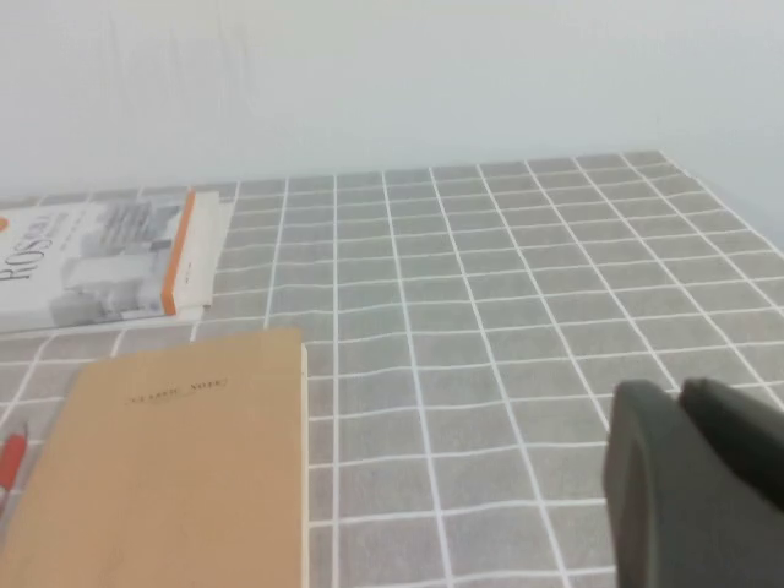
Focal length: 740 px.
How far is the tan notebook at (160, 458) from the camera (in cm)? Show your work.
Real size ≈ 13.8 cm
Edges: (39, 458), (305, 458)
Size in the image = 305 - 39 = 266 px
Distance = focal length · real size / size in the image = 740 · 13.8 / 266 = 38.4 cm
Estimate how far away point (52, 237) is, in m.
0.593
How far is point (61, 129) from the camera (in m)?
0.705
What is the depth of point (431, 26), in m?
0.673
